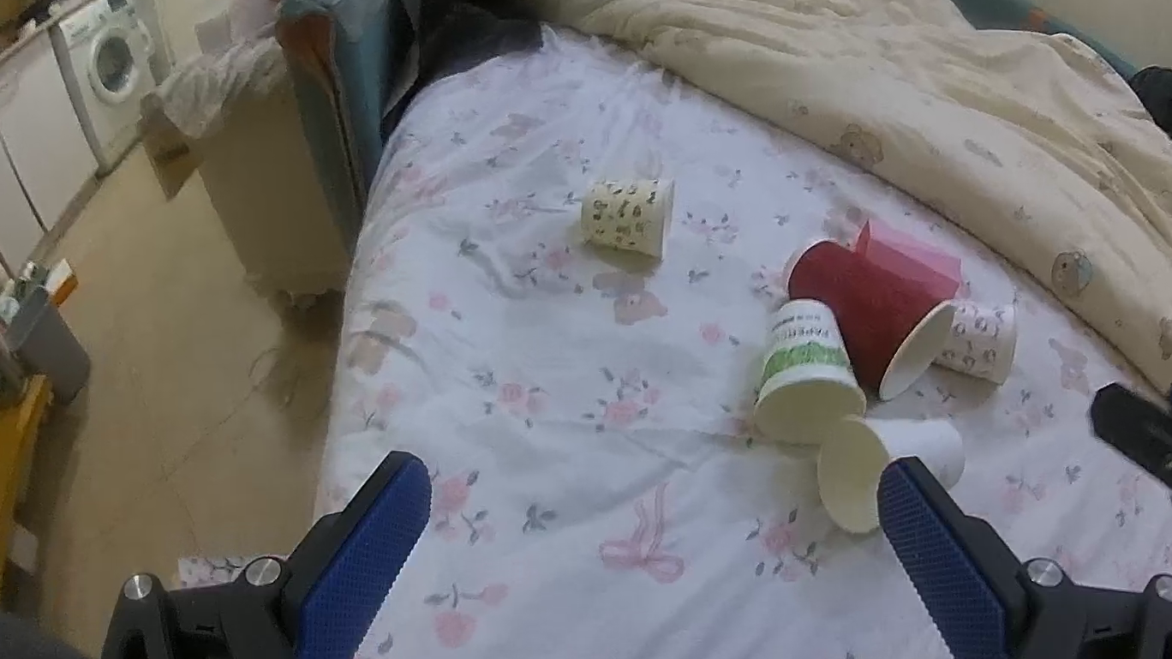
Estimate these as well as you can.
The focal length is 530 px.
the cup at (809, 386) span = 9.4 cm
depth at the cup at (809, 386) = 31.5 cm
